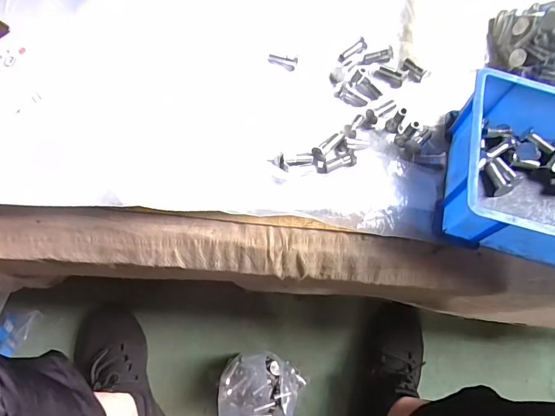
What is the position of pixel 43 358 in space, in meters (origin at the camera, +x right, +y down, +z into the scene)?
(-0.273, 0.176, 0.453)

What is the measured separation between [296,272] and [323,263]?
0.031 meters

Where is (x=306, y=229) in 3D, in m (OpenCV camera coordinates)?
(0.030, 0.023, 0.401)

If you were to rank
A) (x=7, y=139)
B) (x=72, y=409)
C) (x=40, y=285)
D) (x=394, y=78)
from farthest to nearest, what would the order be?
(x=40, y=285)
(x=394, y=78)
(x=72, y=409)
(x=7, y=139)

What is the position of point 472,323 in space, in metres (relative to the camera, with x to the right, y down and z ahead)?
(0.337, 0.199, 0.671)

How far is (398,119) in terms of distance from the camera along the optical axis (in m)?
0.430

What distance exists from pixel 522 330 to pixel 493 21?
0.514 meters

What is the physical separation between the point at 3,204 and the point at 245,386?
1.278ft

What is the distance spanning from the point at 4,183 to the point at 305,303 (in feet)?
1.542

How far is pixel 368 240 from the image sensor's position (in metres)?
0.402

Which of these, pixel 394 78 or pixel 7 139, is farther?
pixel 394 78

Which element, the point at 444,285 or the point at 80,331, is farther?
the point at 80,331

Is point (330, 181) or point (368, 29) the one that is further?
point (368, 29)

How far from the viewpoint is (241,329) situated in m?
0.666

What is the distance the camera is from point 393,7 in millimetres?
502

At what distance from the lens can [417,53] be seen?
48.4cm

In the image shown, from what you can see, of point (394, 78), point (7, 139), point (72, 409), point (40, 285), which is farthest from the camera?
point (40, 285)

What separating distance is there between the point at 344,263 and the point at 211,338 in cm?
35.0

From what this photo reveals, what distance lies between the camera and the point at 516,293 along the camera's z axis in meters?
0.430

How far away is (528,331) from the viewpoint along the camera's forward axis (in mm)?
686

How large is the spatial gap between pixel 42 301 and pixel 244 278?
0.349 meters

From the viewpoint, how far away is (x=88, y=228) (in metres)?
0.392

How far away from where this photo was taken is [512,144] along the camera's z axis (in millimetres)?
423
